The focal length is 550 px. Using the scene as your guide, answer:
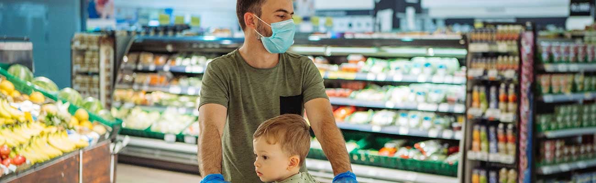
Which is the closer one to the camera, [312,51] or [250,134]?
[250,134]

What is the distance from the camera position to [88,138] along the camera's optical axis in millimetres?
3490

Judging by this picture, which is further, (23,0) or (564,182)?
(23,0)

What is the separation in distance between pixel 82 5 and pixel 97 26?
1354 mm

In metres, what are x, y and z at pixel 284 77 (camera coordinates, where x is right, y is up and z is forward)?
(-0.05, 0.06, 2.17)

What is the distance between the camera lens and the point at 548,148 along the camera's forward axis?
4797 millimetres

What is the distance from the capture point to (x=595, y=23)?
602cm

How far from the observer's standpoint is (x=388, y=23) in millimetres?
9625

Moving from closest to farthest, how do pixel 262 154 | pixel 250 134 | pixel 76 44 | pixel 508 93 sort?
pixel 262 154 → pixel 250 134 → pixel 508 93 → pixel 76 44

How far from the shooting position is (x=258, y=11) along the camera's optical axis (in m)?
2.09

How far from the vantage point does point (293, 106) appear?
217 centimetres

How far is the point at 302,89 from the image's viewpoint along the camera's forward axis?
7.17 ft

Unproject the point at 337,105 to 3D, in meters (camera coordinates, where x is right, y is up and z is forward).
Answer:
(0.43, -0.16, 5.98)

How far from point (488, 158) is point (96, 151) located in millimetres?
3099

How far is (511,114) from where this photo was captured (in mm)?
4473

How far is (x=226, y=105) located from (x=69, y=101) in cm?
266

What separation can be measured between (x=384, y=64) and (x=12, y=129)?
341 centimetres

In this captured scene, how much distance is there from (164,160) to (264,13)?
4470mm

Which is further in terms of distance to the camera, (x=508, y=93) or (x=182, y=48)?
(x=182, y=48)

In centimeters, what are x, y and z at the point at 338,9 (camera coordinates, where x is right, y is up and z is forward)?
(87, 178, 1195)

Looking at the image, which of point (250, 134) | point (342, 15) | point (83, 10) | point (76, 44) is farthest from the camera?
point (342, 15)

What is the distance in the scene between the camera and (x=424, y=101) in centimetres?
508

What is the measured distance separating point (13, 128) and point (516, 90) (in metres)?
3.69
